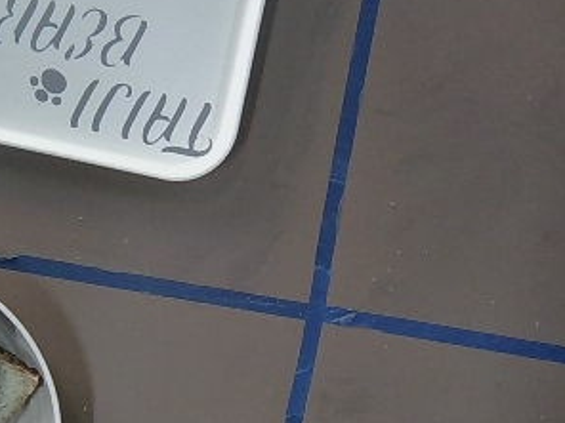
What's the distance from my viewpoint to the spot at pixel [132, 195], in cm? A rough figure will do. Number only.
50
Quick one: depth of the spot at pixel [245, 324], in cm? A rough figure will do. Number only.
51
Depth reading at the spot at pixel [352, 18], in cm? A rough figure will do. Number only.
51
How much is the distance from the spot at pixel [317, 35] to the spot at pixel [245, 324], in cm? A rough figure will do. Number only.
17
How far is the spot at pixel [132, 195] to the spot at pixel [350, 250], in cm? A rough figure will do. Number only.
13
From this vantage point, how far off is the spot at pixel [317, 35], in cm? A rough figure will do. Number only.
51
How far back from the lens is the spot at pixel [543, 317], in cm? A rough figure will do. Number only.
52
